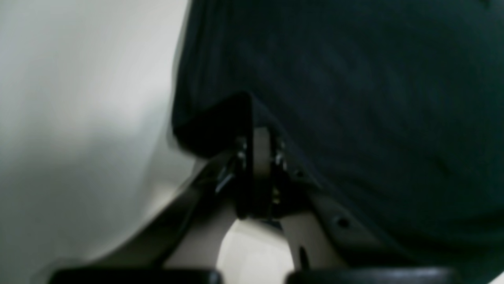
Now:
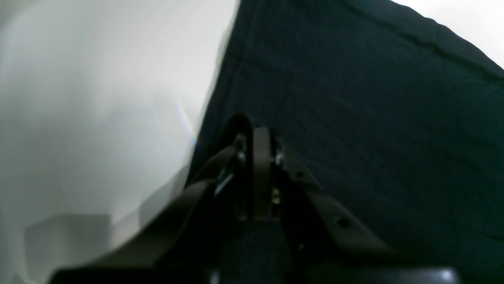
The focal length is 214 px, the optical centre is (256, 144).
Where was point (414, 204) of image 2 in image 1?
[381, 68]
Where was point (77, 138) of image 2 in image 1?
[91, 30]
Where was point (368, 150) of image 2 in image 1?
[337, 29]
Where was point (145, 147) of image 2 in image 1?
[149, 34]
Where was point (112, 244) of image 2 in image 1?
[134, 104]
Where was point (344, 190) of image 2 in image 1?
[320, 58]
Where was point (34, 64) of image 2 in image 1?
out of view
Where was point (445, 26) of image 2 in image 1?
out of view
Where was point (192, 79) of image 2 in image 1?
out of view
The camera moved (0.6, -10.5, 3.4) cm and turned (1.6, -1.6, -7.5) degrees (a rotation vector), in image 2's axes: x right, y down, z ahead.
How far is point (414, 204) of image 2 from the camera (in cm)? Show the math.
Same point in image 1: (381, 68)
Lens distortion: small
With the camera's turn undone = (381, 68) rotated by (-1.6, 1.6, 7.5) degrees = (397, 91)
Disparity in y = 91 - 204 = -113 px
Pixels from centre = 91 - 144 = -53 px
Depth = (focal length · move down - pixels from centre · move ahead) / disparity = (214 · (-10.5) - (-53) · 3.4) / (-113) = (-2247 - (-180.2)) / (-113) = -2066.8 / (-113) = 18.3 cm
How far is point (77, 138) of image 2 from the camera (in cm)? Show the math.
Same point in image 1: (91, 30)
Lens distortion: small
With the camera's turn undone = (91, 30) rotated by (-1.6, 1.6, 7.5) degrees = (118, 20)
Disparity in y = 20 - 138 = -118 px
Pixels from centre = 20 - 144 = -124 px
Depth = (focal length · move down - pixels from centre · move ahead) / disparity = (214 · (-10.5) - (-124) · 3.4) / (-118) = (-2247 - (-421.6)) / (-118) = -1825.4 / (-118) = 15.5 cm
